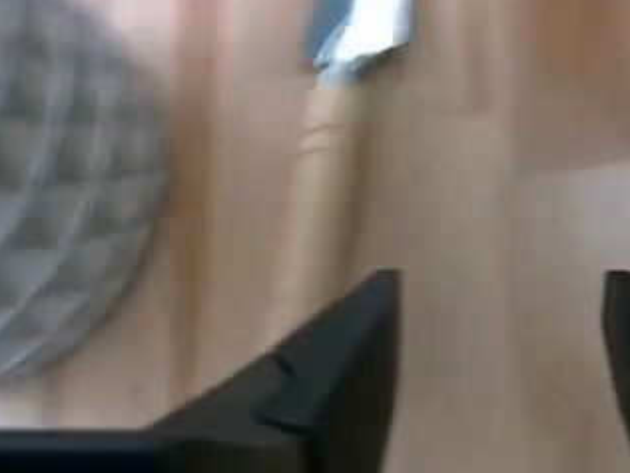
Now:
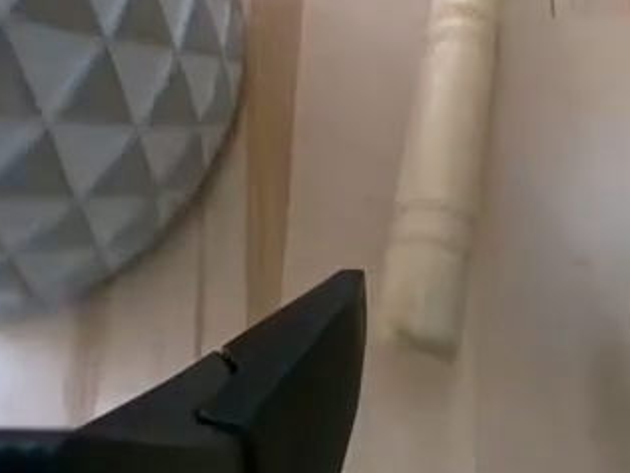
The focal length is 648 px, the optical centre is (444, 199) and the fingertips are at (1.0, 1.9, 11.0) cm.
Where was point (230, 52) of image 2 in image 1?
[150, 166]
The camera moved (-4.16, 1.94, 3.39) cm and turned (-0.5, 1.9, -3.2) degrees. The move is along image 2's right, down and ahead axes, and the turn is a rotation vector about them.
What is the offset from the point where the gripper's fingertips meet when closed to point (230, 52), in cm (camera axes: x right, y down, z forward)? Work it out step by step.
Match in image 1: (150, 166)
Lens distortion: small
With the camera's turn undone = (150, 166) rotated by (0.5, -1.9, 3.2) degrees = (126, 143)
Disparity in x = 126 - 230 = -104 px
Pixels from centre = 126 - 444 = -318 px
Depth = (focal length * move right - pixels from centre * move ahead) / disparity = (648 * (-4.16) - (-318) * 3.39) / (-104) = (-2695.68 - (-1078.02)) / (-104) = -1617.66 / (-104) = 15.6 cm
Right of the camera = (x - centre x) * depth / focal length = (230 - 444) * 15.6 / 648 = -5.2 cm
Down from the camera = (y - centre y) * depth / focal length = (52 - 199) * 15.6 / 648 = -3.5 cm
Offset = (right, down, depth) - fingertips = (-5.2, -3.5, 15.6) - (1.0, 1.9, 11.0) = (-6.2, -5.4, 4.6) cm
Between the fingers? no
